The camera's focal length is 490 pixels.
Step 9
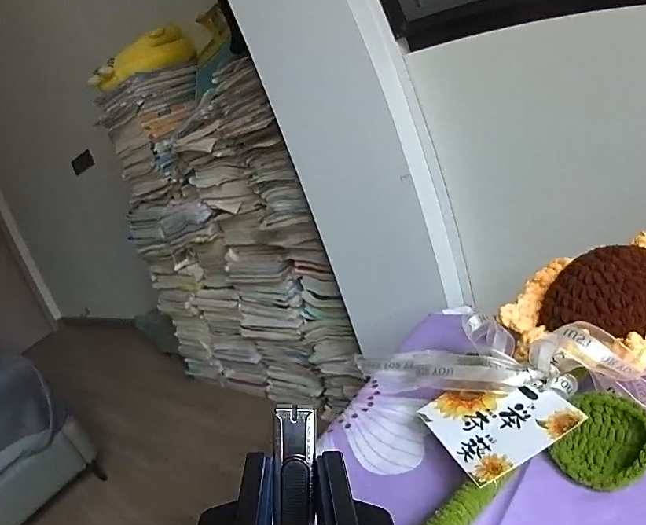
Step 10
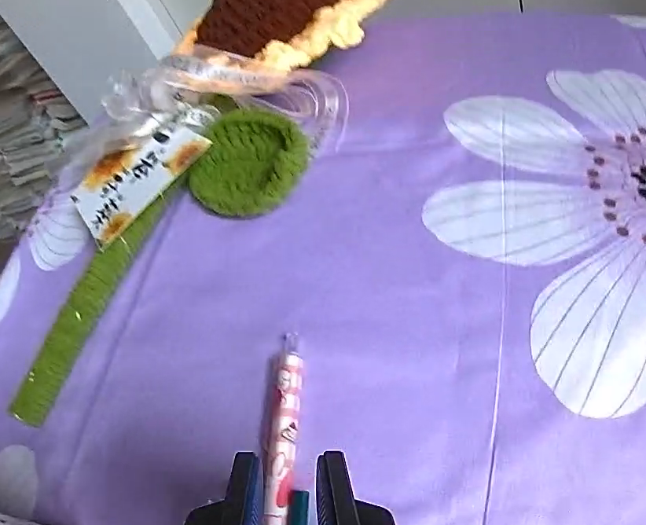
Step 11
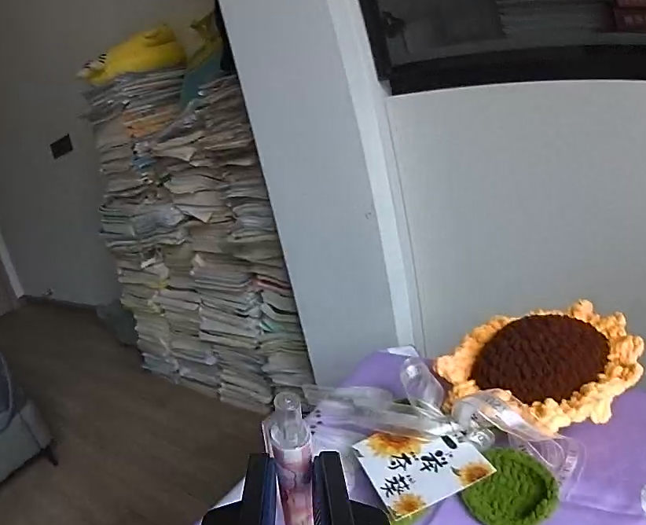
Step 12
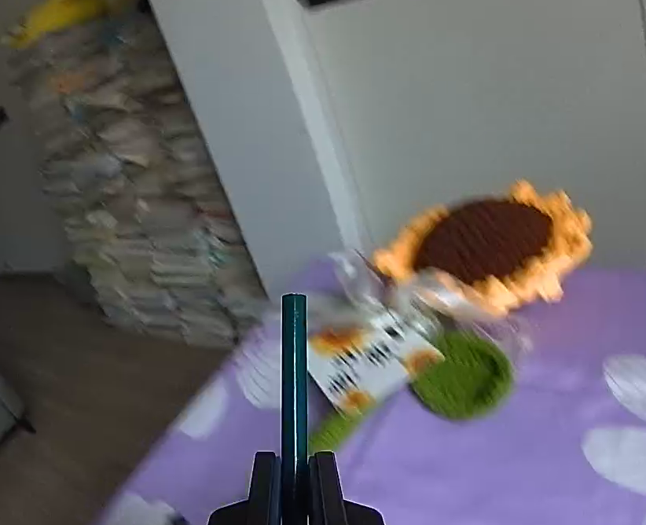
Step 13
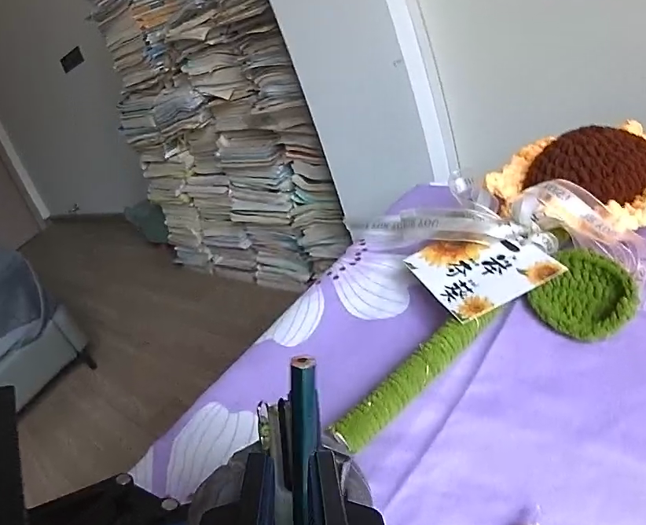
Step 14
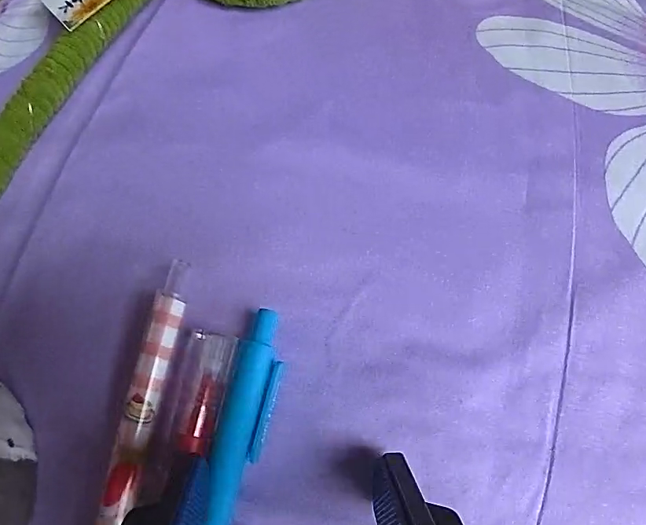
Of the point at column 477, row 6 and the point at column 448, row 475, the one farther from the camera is the point at column 477, row 6.
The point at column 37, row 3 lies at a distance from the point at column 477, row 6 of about 0.3 m.
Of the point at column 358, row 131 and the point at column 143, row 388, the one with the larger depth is the point at column 358, row 131.
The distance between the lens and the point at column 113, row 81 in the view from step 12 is 1.1 m.
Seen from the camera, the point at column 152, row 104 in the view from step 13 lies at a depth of 1.4 m.
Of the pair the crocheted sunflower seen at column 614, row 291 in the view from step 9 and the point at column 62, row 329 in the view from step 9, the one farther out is the point at column 62, row 329 in the view from step 9.
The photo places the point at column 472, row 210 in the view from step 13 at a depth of 0.4 m.
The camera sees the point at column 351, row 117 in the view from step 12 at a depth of 0.8 m.
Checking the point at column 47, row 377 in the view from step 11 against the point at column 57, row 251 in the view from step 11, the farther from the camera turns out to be the point at column 57, row 251 in the view from step 11.
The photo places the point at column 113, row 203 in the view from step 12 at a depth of 1.4 m.
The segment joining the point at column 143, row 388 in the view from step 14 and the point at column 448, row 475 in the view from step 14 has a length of 0.1 m.
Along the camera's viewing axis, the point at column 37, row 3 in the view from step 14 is 0.3 m out.
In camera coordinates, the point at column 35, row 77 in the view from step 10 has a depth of 0.8 m.
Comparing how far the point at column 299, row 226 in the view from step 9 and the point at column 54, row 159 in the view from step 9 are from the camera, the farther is the point at column 54, row 159 in the view from step 9.
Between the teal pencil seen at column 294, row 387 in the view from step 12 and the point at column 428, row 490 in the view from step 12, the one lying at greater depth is the point at column 428, row 490 in the view from step 12.
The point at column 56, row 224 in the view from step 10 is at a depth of 0.4 m.
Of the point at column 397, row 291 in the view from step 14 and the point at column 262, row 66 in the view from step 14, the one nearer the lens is the point at column 397, row 291 in the view from step 14.
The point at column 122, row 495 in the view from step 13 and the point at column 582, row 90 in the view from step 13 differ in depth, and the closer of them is the point at column 122, row 495 in the view from step 13.
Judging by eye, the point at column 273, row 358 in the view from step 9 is 1.4 m from the camera.
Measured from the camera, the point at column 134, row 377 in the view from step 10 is 0.2 m away.
